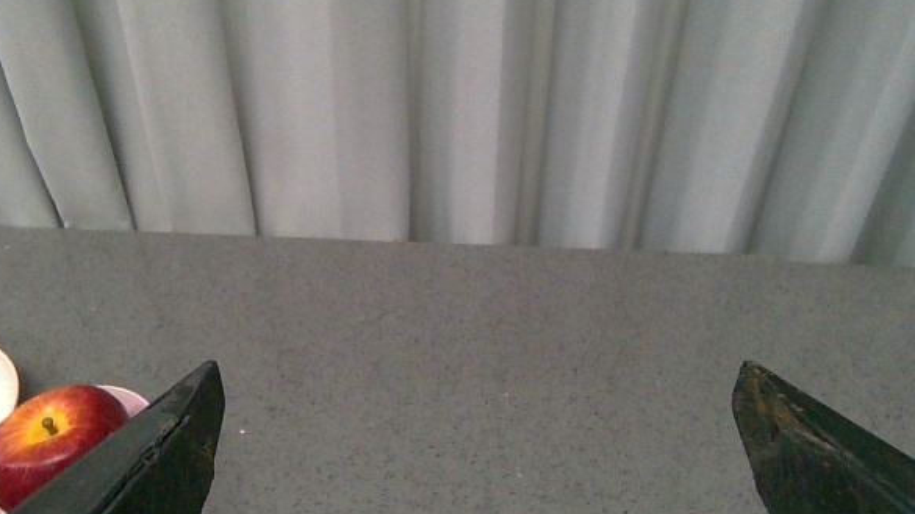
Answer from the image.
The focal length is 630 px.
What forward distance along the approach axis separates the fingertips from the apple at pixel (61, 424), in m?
0.18m from the fingertips.
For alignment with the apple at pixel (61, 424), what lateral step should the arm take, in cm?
Approximately 21cm to the left.
